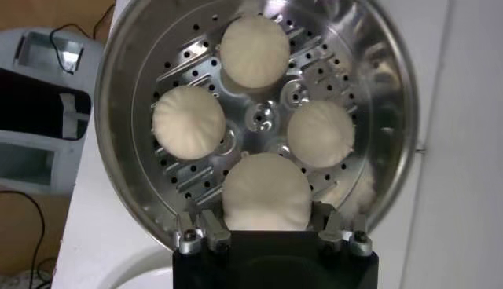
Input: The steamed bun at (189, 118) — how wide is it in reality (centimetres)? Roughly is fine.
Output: I'd estimate 7 centimetres.
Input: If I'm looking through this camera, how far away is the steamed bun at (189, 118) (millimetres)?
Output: Around 244 millimetres.
